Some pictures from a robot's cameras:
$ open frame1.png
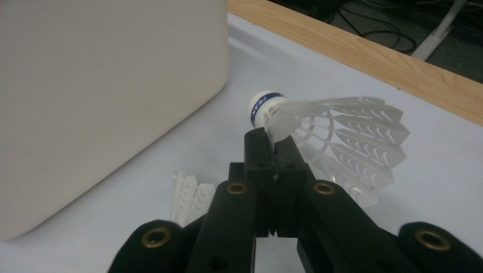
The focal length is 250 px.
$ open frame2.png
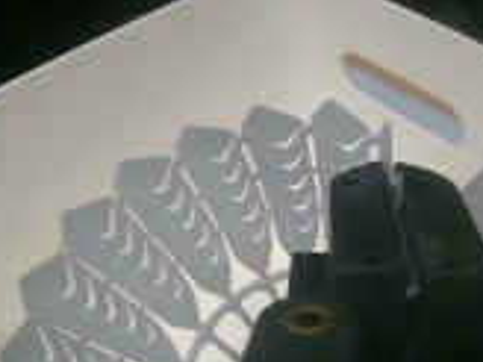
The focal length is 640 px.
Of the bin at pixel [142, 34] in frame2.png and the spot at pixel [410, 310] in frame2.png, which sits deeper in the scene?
bin at pixel [142, 34] in frame2.png
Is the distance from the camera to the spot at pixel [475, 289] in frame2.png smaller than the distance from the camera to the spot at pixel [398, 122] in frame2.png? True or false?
true
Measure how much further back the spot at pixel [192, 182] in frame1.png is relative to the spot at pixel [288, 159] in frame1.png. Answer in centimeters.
4.7
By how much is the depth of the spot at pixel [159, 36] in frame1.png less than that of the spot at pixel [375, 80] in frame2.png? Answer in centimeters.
34.7
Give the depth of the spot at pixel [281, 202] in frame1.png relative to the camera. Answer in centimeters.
7.9
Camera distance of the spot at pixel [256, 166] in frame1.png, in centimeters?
8.0
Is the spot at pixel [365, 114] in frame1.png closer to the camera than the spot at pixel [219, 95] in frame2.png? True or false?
true
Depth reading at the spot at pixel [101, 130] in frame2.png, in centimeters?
33.2
